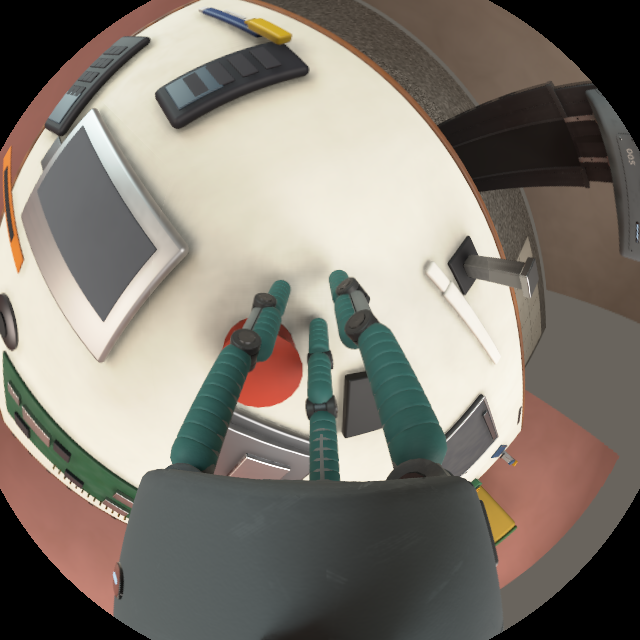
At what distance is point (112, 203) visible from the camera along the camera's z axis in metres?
0.10

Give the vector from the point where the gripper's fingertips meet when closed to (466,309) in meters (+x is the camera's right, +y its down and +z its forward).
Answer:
(0.195, -0.003, 0.071)

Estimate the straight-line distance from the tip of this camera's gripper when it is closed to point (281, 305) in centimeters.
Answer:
3.3

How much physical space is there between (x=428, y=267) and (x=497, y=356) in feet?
0.85

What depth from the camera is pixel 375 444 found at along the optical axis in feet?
0.91

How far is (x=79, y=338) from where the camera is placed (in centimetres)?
12.2

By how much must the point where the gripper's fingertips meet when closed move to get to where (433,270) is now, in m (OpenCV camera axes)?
(0.126, -0.042, 0.039)

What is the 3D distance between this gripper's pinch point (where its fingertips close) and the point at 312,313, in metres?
0.03

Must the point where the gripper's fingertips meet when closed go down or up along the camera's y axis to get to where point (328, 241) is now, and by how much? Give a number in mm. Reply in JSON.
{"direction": "up", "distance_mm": 56}

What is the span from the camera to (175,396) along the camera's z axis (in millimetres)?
180

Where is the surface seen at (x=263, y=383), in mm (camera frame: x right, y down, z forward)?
(-43, 48, 157)

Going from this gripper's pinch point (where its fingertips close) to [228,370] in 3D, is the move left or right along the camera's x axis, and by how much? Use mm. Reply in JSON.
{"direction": "left", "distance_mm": 31}

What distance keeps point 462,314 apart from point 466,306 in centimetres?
1.2

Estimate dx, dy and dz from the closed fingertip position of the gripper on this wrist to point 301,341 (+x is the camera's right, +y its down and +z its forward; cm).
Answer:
(-1.1, 3.1, 3.2)

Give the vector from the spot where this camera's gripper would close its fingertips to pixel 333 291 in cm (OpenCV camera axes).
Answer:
(1.4, -0.7, -2.8)

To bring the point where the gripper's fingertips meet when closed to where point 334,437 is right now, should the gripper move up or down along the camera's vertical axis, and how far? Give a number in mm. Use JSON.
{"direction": "down", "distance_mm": 75}

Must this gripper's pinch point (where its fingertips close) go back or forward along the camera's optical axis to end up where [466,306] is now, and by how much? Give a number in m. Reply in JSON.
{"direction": "forward", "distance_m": 0.070}

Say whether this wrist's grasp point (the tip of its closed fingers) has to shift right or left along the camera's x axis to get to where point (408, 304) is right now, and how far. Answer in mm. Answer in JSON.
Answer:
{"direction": "right", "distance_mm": 100}

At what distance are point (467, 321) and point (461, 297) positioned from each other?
4.1cm

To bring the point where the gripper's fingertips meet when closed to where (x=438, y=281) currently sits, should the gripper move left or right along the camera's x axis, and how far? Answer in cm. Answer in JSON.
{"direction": "right", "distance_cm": 13.5}
